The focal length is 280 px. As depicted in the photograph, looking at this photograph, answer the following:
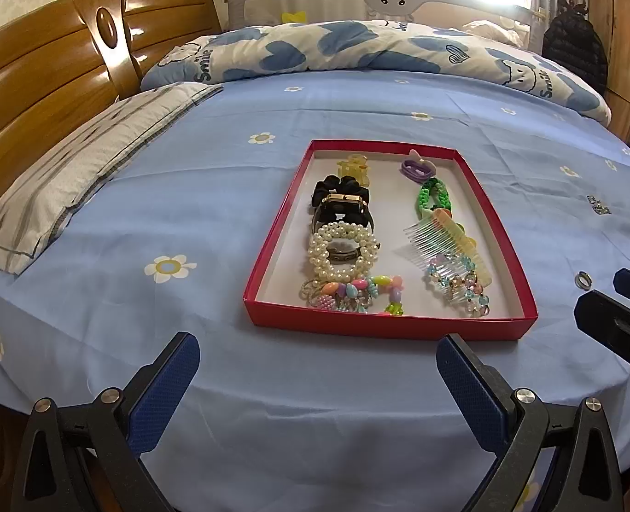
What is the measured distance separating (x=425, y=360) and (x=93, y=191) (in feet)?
1.788

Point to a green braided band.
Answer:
(433, 195)

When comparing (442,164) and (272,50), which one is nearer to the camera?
(442,164)

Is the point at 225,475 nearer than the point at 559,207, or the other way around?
the point at 225,475

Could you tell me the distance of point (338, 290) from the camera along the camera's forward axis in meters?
0.202

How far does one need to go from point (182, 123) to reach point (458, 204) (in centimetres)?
60.1

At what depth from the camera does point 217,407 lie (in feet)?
0.501

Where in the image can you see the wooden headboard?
(32, 90)

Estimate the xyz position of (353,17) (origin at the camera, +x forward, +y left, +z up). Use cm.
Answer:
(116.9, -21.2, 133.9)

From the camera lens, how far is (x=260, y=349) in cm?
18.3

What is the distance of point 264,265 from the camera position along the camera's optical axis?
0.723 feet

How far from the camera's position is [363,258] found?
221 mm

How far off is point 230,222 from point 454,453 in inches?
11.30

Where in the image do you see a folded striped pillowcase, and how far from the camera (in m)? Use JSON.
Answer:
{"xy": [87, 168], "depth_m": 0.379}

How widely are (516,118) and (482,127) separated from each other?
20.6cm

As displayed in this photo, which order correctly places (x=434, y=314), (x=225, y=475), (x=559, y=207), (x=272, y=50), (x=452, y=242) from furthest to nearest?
(x=272, y=50) > (x=559, y=207) > (x=452, y=242) > (x=434, y=314) > (x=225, y=475)

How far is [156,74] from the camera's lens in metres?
0.710

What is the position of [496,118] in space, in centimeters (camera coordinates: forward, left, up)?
(51.4, -43.0, 32.7)

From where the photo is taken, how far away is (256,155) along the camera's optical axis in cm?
40.4

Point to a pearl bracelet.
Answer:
[343,248]

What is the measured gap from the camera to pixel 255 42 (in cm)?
75.3

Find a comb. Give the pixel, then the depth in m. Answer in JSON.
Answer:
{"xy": [442, 241], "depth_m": 0.236}

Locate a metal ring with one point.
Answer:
(583,279)
